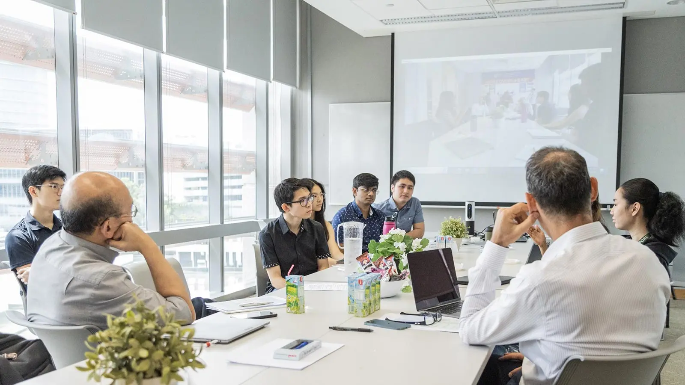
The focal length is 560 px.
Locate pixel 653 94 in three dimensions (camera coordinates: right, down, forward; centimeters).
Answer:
(336, -106, 599)

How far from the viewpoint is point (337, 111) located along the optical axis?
7.14m

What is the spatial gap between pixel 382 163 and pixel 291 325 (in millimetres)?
5016

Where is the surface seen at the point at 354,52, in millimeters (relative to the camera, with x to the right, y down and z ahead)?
(156, -1786, 7090)

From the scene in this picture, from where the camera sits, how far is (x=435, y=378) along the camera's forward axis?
1546 millimetres

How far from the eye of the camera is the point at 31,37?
3.85 metres

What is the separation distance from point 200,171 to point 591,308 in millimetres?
4679

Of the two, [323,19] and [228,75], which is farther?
[323,19]

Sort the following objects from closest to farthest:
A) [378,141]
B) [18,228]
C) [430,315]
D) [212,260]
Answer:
[430,315]
[18,228]
[212,260]
[378,141]

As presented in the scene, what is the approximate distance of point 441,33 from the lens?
6.62m

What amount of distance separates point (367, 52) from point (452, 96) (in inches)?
49.3

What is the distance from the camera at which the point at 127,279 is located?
1.80m

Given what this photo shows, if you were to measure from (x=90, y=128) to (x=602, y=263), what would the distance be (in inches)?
155

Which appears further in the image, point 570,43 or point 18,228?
point 570,43

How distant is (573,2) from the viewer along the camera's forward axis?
18.2ft

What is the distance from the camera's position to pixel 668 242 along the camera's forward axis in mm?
2850

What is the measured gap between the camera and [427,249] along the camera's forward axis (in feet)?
11.9

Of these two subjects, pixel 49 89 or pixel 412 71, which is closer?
pixel 49 89

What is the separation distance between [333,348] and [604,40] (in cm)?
554

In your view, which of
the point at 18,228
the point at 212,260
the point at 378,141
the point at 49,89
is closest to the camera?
the point at 18,228

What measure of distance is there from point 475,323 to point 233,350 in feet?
2.55

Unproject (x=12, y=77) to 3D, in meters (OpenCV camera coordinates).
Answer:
(-2.20, -0.77, 3.71)

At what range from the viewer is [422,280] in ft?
7.62
